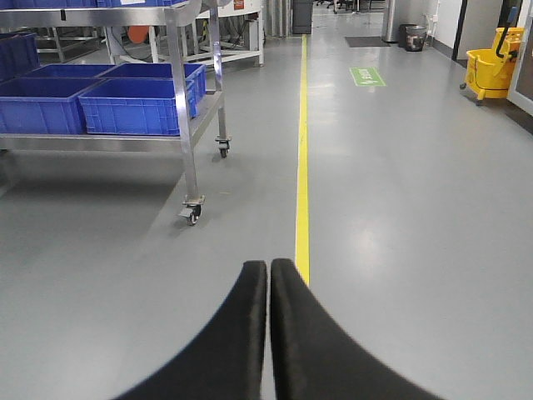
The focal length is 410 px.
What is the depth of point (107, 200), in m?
2.039
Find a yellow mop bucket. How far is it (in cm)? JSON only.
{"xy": [491, 71], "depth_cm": 302.8}
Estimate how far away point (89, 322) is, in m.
1.340
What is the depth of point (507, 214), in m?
1.850
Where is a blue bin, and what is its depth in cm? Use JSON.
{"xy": [137, 104], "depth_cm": 169.8}
